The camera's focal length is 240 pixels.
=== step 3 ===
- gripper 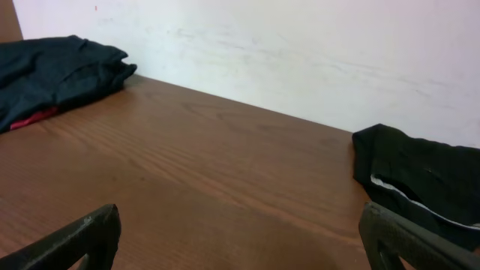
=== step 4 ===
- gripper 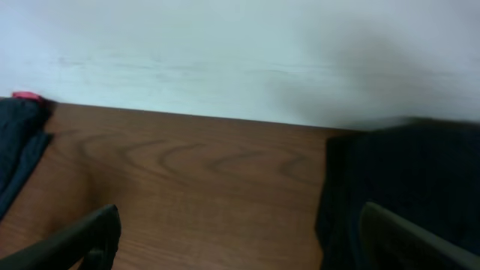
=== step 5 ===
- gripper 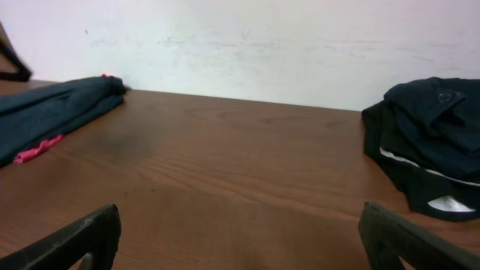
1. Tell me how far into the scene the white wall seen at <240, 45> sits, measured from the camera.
588 millimetres.
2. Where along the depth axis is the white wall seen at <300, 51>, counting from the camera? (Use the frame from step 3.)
552 millimetres.
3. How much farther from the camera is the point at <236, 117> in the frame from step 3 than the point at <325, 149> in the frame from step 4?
131 millimetres.
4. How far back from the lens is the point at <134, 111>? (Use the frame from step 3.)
529 millimetres.
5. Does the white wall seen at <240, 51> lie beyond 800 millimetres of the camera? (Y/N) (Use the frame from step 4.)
N.
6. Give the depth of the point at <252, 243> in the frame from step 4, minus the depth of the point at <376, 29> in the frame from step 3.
-103 millimetres.
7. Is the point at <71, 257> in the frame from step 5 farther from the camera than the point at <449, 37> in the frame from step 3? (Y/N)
N.
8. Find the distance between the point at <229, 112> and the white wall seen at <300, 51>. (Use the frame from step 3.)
215 millimetres.
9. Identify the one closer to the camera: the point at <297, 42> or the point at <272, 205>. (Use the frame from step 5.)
The point at <272, 205>.
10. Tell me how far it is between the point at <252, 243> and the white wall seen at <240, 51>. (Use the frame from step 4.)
292 millimetres.
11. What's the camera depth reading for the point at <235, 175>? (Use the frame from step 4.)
444 millimetres.
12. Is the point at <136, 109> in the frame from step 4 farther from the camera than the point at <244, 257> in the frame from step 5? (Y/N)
Y.
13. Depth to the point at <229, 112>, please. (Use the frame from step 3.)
591 millimetres.
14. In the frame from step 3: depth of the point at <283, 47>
560 millimetres.
